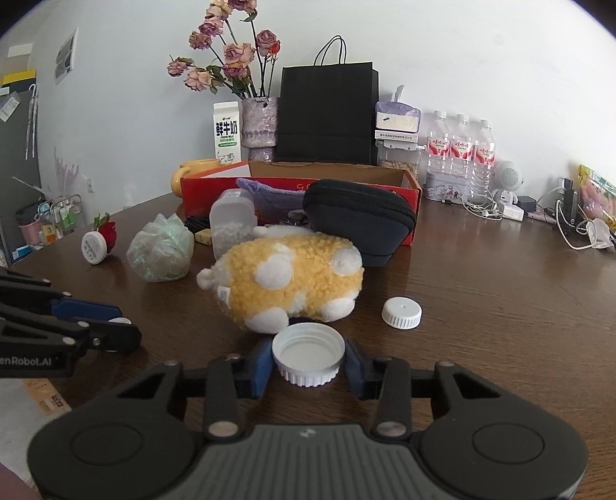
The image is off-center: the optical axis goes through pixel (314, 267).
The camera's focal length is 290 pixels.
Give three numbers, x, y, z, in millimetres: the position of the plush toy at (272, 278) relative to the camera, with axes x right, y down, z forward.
(-19, 0, 153)

